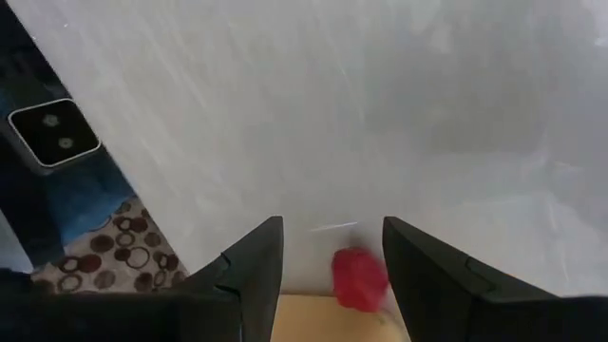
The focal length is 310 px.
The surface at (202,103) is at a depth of 17.8 cm.
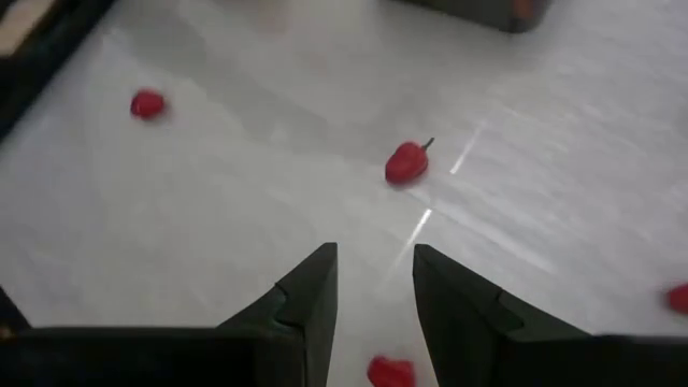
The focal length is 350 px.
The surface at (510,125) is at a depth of 29.8 cm.
